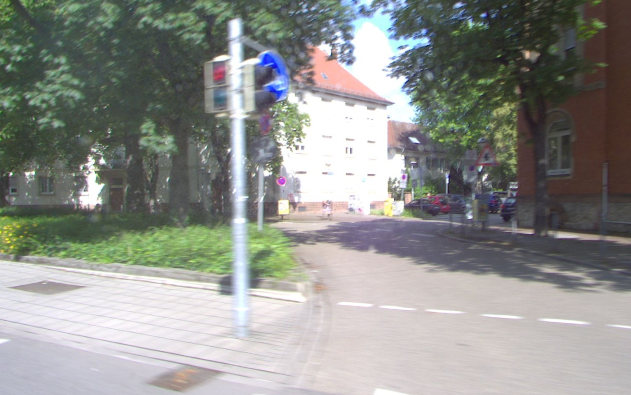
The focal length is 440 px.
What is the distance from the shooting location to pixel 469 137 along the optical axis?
41.3 metres

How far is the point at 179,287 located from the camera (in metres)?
7.80

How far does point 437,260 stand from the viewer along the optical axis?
1023 cm

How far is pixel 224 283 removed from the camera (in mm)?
7637

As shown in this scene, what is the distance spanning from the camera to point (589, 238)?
13574 mm

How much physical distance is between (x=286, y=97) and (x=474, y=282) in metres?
4.55

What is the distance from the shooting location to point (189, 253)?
8.47 metres

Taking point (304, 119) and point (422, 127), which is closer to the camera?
point (304, 119)

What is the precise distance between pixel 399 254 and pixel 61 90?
8.10 m

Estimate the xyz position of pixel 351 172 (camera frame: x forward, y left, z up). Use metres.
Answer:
(39.74, -3.32, 2.14)

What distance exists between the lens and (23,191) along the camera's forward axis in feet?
137

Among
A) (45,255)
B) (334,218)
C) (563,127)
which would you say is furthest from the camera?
(334,218)

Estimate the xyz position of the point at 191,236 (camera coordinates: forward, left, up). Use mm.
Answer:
(10051, 2733, -843)

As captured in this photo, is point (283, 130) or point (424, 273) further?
point (283, 130)

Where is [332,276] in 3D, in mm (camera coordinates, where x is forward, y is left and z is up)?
(8759, -344, -1521)

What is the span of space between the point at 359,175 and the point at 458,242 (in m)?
26.0

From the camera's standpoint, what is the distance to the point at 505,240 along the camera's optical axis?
46.1ft

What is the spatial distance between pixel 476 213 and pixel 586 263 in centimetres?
827

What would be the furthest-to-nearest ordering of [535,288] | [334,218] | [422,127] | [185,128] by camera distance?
[422,127]
[334,218]
[185,128]
[535,288]

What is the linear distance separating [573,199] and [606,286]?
10.9m

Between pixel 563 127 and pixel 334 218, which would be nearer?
pixel 563 127

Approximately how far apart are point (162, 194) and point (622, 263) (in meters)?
37.4

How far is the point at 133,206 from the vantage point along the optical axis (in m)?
19.4
